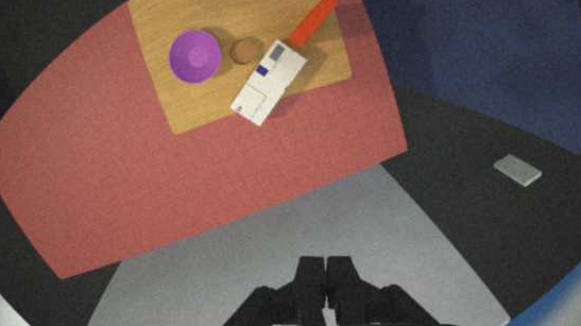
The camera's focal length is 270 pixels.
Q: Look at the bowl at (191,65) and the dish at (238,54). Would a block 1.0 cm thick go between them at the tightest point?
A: yes
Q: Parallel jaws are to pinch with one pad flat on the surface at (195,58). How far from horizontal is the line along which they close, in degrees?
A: 89
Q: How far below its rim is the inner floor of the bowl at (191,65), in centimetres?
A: 3.0
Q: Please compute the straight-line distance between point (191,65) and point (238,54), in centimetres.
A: 9.2
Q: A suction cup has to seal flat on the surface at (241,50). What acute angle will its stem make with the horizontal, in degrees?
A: 90
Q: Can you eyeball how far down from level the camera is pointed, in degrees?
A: 67
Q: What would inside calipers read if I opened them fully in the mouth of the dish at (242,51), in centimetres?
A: 4.7
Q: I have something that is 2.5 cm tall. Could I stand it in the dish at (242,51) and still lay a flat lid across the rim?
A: no
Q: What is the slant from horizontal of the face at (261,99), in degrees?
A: 0
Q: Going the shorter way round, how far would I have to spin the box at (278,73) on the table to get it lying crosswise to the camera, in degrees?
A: 55
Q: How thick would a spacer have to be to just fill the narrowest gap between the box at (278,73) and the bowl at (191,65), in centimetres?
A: 5.8
